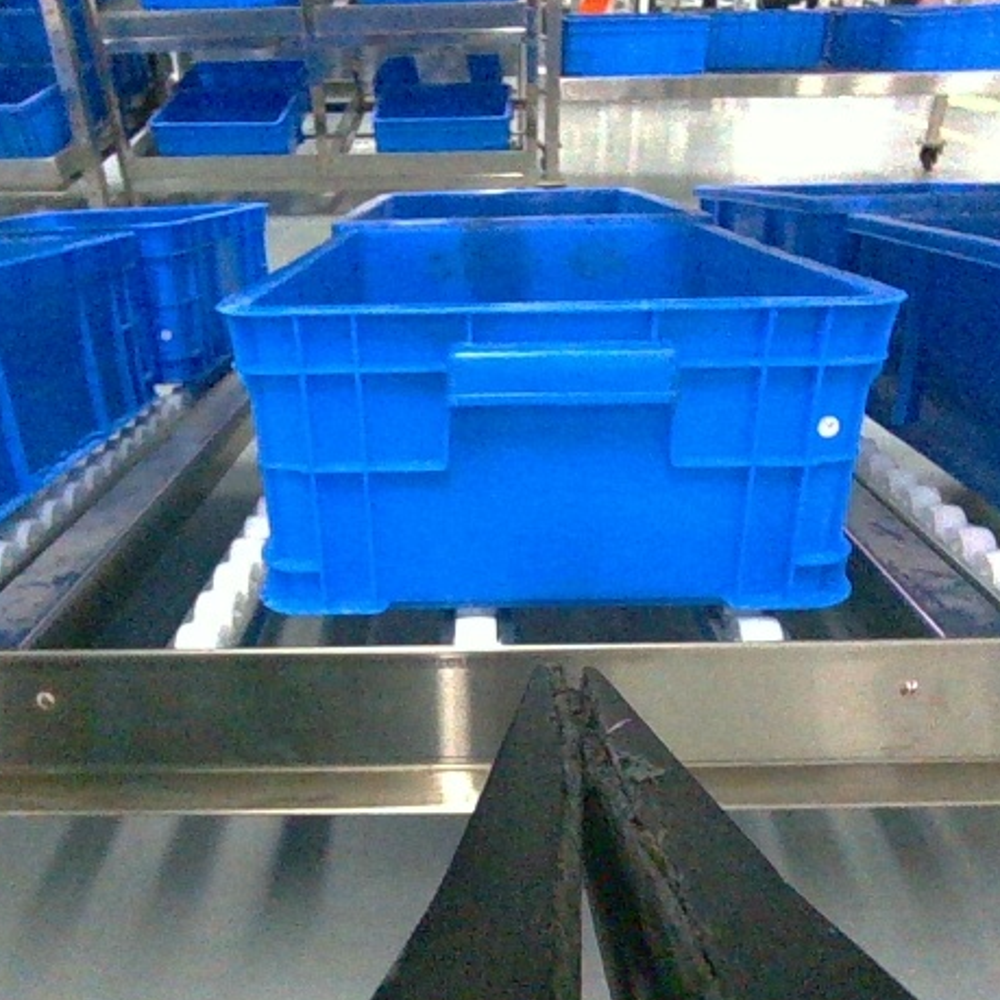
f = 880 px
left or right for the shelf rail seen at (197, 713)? left
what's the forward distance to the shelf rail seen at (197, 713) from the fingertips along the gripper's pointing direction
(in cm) 24.8 cm
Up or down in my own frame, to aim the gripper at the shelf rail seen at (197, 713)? down
